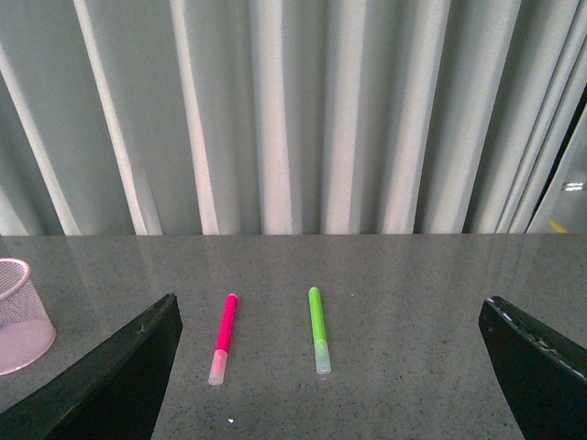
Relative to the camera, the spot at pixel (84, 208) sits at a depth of 66 cm.
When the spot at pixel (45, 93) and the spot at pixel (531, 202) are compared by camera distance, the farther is the spot at pixel (531, 202).
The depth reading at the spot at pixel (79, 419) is 6 cm.
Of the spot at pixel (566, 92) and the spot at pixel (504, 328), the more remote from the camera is the spot at pixel (566, 92).
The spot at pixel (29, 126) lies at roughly 55 cm from the camera.
